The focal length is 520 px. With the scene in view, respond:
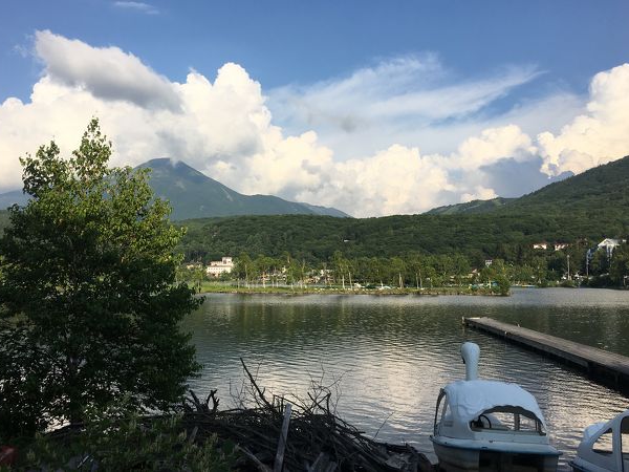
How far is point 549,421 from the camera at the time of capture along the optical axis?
89.4 ft

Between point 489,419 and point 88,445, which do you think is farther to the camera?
point 489,419

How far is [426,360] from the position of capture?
147 feet

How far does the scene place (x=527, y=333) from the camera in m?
56.8

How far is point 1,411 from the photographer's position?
15078 millimetres

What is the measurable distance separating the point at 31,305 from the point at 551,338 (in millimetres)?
49895

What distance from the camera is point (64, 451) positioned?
28.9ft

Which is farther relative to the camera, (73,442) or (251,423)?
(251,423)

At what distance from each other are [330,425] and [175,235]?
43.7 ft

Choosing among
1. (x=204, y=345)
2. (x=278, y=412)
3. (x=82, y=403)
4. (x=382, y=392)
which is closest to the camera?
(x=278, y=412)

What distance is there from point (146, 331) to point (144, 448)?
853cm

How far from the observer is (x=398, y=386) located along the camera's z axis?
115 feet

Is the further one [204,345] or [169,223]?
[204,345]

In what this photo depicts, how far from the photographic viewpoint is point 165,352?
1684 cm

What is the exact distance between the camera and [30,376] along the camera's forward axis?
585 inches

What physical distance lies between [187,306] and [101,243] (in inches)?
178

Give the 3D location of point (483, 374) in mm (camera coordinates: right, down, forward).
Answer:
(12704, 10431, 39037)

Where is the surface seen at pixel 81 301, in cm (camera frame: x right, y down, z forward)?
(-735, 207, 1625)

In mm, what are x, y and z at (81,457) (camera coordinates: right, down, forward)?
(-3992, 3794, 8826)

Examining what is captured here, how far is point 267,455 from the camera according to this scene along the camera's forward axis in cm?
1131

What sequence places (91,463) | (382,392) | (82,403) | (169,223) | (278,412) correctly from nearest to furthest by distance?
(91,463) → (278,412) → (82,403) → (169,223) → (382,392)

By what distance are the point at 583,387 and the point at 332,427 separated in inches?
1163

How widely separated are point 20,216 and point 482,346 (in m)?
46.3
